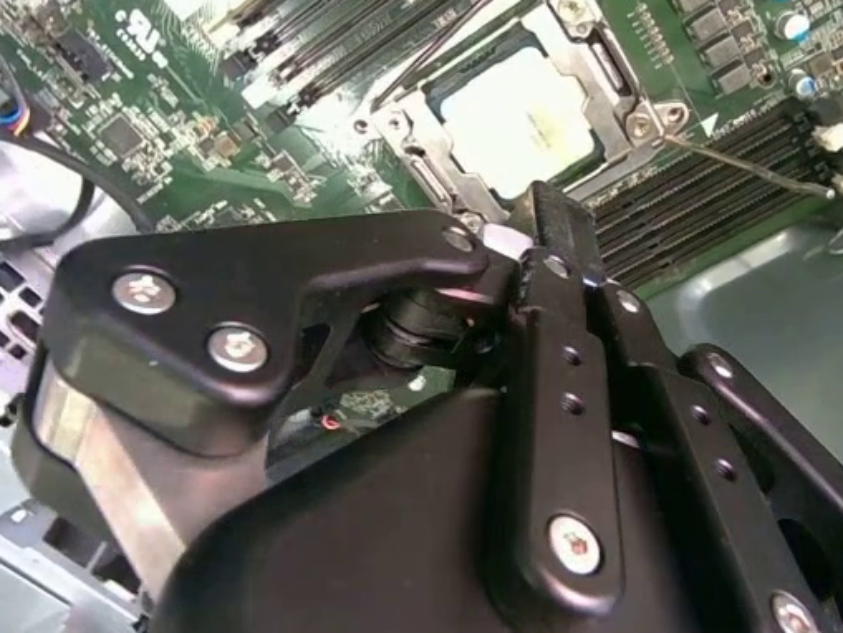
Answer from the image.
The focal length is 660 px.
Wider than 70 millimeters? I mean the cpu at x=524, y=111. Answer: No.
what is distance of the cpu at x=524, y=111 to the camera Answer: 22.3 centimeters.
